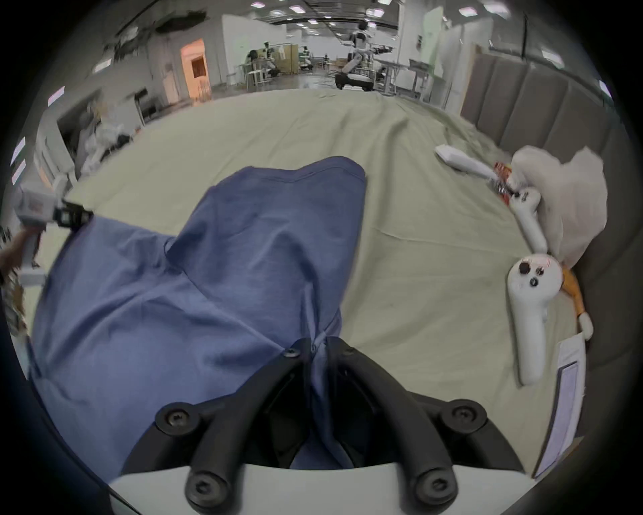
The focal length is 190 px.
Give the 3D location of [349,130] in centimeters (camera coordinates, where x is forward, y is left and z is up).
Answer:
(28.1, -4.8, 21.9)

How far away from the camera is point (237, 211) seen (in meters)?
0.16

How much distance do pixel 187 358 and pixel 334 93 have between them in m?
0.75

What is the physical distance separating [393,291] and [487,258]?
0.413ft

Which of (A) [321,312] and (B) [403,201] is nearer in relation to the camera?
(A) [321,312]

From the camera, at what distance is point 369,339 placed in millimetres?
114

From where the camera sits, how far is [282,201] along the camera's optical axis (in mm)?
163

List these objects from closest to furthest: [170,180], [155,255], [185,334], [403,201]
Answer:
[185,334], [155,255], [403,201], [170,180]

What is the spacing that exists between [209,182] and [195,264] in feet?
0.42

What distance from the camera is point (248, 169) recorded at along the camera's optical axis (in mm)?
186

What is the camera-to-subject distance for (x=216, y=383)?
0.292 feet

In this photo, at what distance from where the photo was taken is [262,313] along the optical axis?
4.54 inches

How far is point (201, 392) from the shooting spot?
3.32 inches

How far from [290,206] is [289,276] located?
2.55 inches

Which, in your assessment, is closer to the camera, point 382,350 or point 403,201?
point 382,350

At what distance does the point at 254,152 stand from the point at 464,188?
30.9 centimetres

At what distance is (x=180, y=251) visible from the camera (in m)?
0.14

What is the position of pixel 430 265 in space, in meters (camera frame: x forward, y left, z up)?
(0.145, -0.092, -0.006)

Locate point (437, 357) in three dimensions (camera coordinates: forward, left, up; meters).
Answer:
(0.106, -0.081, -0.070)

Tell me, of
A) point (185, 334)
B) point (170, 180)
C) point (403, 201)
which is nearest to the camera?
point (185, 334)

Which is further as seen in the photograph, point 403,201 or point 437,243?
point 403,201

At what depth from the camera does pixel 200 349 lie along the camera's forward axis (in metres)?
0.10

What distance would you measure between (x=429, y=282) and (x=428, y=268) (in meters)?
0.01
